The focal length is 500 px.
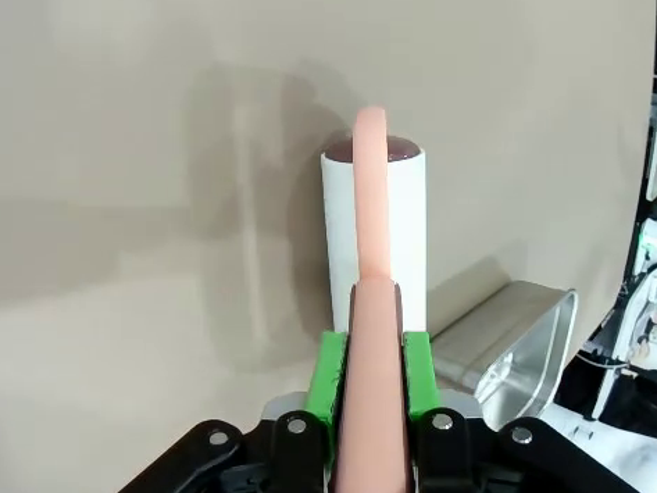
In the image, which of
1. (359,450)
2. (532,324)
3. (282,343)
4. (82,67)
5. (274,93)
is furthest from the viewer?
(532,324)

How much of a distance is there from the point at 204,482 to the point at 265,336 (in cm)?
13.3

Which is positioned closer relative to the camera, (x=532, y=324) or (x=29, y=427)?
(x=29, y=427)

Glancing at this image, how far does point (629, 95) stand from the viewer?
56.5 cm

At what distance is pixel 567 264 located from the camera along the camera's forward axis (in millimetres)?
517

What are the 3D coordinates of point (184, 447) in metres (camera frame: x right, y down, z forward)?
(-0.031, 0.043, 0.100)

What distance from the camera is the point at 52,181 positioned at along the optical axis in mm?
142

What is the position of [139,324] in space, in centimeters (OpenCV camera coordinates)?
(-7.1, 2.9, 17.8)

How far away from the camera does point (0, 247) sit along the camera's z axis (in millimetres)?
135

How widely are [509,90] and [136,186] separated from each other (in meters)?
0.263

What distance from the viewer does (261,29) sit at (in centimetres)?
18.0

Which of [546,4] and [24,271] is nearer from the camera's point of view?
[24,271]

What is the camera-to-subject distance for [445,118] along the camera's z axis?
278 millimetres

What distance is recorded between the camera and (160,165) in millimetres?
169

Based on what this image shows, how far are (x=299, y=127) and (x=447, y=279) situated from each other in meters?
0.168

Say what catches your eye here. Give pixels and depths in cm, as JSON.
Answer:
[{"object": "tabletop", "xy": [132, 96], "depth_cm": 15.3}, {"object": "handle", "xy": [371, 443], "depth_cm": 10.6}, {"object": "small steel pan", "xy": [509, 339], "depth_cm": 31.3}]

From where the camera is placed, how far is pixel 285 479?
0.299 feet

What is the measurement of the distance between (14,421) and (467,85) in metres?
0.287
